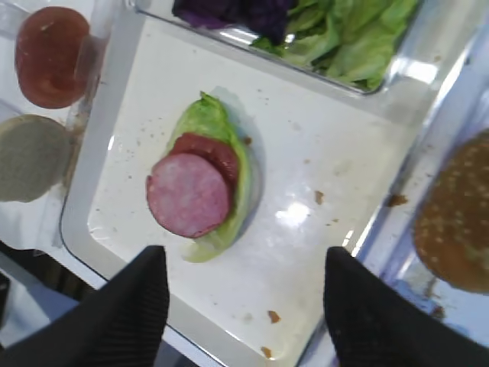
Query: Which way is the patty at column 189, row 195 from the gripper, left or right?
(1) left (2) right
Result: (1)
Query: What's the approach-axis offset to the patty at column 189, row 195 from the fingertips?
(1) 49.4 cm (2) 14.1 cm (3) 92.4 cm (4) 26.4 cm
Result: (2)
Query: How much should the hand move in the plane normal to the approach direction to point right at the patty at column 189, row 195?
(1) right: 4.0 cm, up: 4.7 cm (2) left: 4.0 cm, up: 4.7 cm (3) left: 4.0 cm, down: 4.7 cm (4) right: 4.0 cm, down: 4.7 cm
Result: (3)
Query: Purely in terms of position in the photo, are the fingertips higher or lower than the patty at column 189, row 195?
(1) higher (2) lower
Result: (2)
